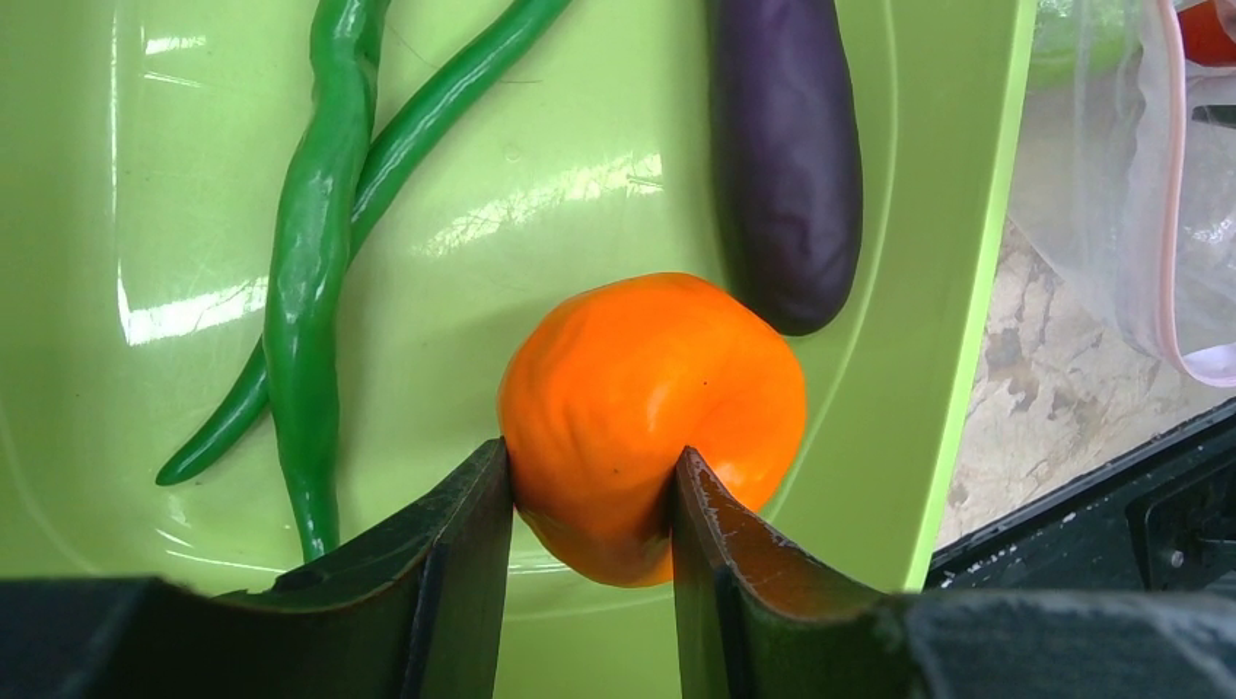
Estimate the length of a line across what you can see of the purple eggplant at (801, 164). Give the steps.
True size: about 5.0 cm
Opposite edges: (713, 168), (860, 163)
Size in the image = sqrt((860 - 713)^2 + (168 - 163)^2) = 147 px
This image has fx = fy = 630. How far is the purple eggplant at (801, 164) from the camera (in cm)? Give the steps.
Depth = focal length * true size / size in the image = 630 * 5.0 / 147 = 21.4 cm
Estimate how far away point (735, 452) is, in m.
0.154
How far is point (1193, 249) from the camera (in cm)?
36.1
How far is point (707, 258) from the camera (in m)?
0.249
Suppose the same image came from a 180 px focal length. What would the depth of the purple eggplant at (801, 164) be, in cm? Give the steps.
Depth = focal length * true size / size in the image = 180 * 5.0 / 147 = 6.1 cm
